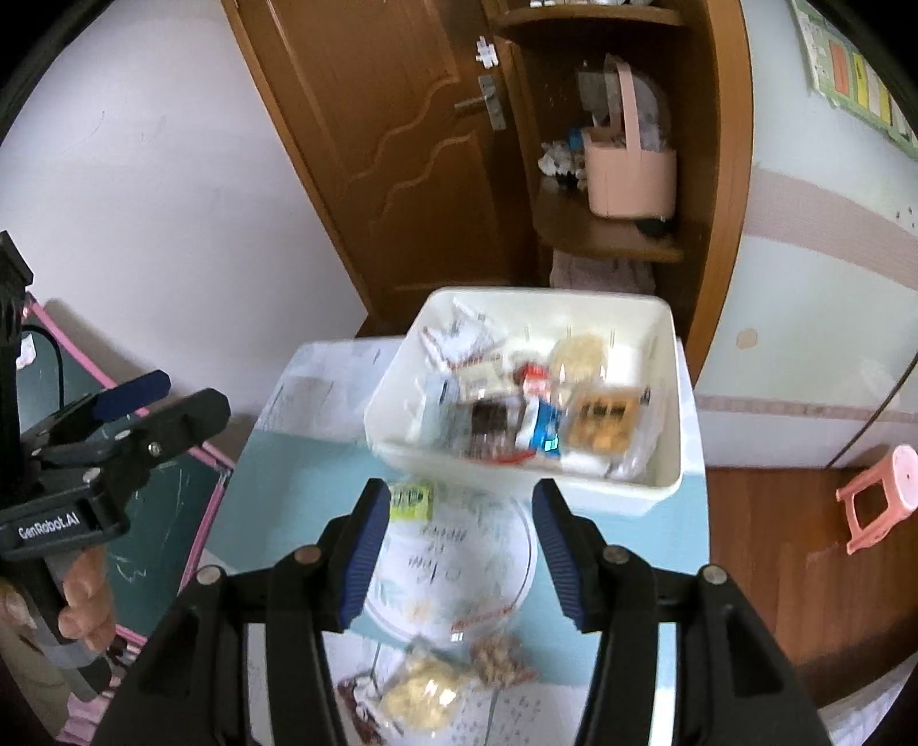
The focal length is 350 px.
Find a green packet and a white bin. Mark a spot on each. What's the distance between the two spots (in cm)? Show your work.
Green packet: at (411, 501), depth ≈ 36.8 cm
White bin: at (574, 488), depth ≈ 27.7 cm
Offset in the image plane ≈ 15.4 cm
Depth offset = 36.8 - 27.7 = 9.1 cm
Total distance = √(offset in the image plane² + depth offset²) = √(15.4² + 9.1²) = 17.9 cm
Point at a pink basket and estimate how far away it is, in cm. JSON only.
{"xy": [629, 178], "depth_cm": 48.5}
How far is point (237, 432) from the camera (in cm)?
100.8
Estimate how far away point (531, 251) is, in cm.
120.3
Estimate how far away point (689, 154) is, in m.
0.37
